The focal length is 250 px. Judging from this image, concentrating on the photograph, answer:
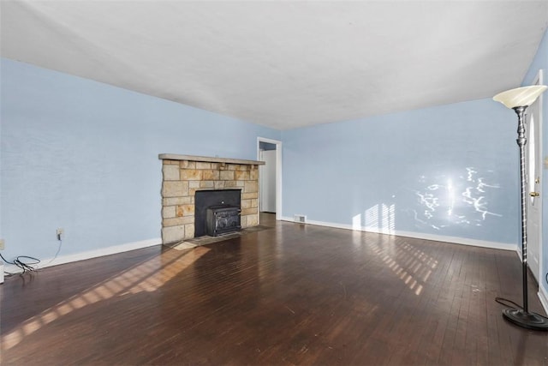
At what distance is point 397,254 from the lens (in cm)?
384

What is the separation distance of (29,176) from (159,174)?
163cm

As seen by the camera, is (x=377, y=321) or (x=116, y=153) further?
(x=116, y=153)

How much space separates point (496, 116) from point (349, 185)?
2749 millimetres

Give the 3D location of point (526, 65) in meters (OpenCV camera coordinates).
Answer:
(3.02, -1.41, 3.03)

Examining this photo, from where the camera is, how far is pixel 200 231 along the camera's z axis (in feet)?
16.1

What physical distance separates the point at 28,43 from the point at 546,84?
5080 mm

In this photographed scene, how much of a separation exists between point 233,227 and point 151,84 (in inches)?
118

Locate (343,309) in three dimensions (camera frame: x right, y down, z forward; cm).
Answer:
(61, 110, 220)

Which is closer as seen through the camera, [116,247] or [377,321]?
[377,321]

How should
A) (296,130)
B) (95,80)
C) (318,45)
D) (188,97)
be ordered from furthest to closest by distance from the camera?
(296,130)
(188,97)
(95,80)
(318,45)

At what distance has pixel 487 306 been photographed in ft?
7.47

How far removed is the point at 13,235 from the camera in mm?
2982

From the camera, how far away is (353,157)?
18.7ft

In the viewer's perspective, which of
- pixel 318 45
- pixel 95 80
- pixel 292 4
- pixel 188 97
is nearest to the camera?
pixel 292 4

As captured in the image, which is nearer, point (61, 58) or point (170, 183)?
point (61, 58)

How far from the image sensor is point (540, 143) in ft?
7.95

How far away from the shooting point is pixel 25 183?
10.0 feet

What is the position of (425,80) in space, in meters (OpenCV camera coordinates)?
(2.08, -1.41, 3.47)

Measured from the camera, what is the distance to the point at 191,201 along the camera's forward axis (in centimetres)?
474

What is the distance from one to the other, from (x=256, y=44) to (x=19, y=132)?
119 inches

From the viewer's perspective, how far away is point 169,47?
8.79 ft

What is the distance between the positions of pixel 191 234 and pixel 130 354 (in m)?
3.17
